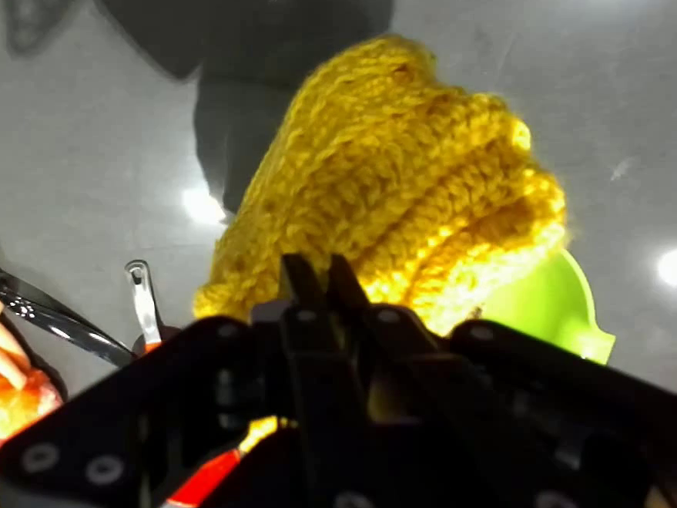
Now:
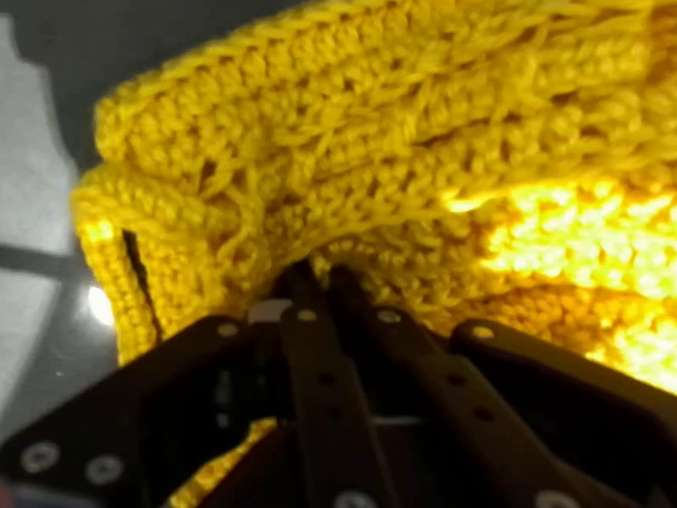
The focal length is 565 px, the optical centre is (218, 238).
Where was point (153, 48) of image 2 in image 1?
[227, 125]
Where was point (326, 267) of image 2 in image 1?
moved
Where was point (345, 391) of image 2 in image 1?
on the gripper
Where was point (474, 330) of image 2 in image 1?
on the gripper
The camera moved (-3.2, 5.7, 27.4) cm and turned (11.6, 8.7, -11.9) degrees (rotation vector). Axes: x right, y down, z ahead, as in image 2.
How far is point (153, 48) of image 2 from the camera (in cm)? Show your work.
Same point in image 1: (227, 125)
Lens distortion: small
Corrected for the turn = (227, 125) rotated by (-11.6, -8.7, 11.9) degrees = (153, 235)
Shift in y = 235 − 48 = 187 px
Pixels from centre = 235 − 238 = -3 px
Depth = (focal length × move down − pixels from centre × move ahead) / shift = (565 × 5.7 − (-3) × 27.4) / 187 = (3220.5 − (-82.2)) / 187 = 3302.7 / 187 = 17.7 cm
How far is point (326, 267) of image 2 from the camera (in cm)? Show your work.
Same point in image 1: it moved, so can't triangulate
Estimated depth ≈ 15.5 cm
